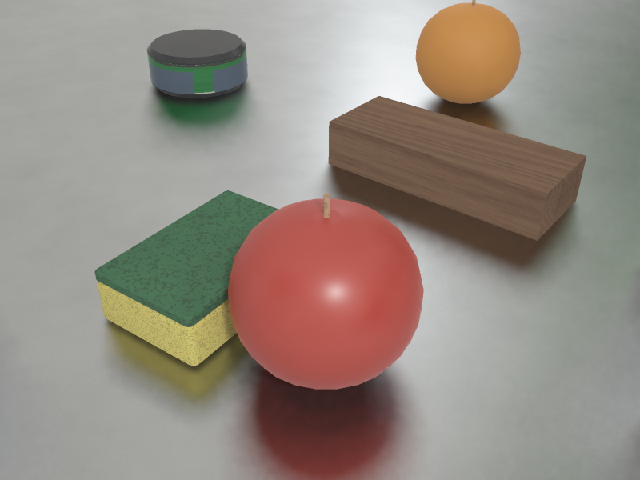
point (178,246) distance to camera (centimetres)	34.8
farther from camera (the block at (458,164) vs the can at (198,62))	can
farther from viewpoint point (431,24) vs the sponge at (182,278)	point (431,24)
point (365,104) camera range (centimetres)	49.6
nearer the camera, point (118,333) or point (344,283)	point (344,283)
